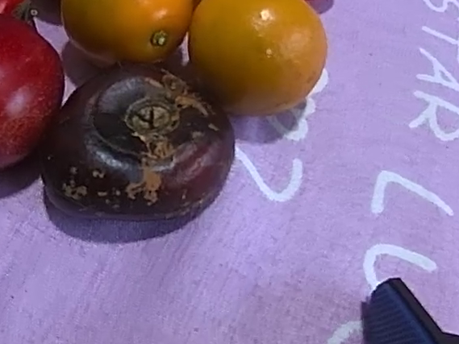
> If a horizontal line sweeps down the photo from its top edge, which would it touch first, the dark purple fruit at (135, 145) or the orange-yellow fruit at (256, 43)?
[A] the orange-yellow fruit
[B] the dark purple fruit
A
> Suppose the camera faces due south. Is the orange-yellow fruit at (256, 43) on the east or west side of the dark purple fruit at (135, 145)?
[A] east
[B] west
B
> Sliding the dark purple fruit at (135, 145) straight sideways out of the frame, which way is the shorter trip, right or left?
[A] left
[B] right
A
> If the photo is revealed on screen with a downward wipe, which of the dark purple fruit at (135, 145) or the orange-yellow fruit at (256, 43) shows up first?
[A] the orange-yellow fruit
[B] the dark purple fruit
A
